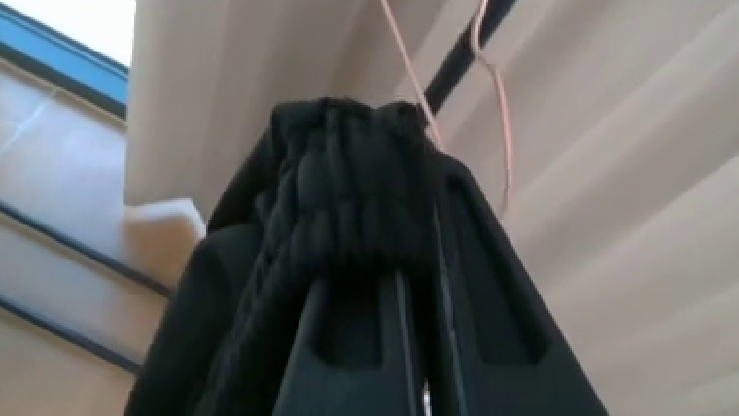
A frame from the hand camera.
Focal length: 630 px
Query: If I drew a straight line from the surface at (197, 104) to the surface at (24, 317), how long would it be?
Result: 540 mm
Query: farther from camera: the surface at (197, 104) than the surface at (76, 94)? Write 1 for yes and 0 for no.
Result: 0
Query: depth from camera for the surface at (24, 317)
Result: 1196 mm
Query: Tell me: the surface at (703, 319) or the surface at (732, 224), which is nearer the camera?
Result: the surface at (732, 224)
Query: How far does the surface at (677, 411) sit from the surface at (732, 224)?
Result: 648 mm
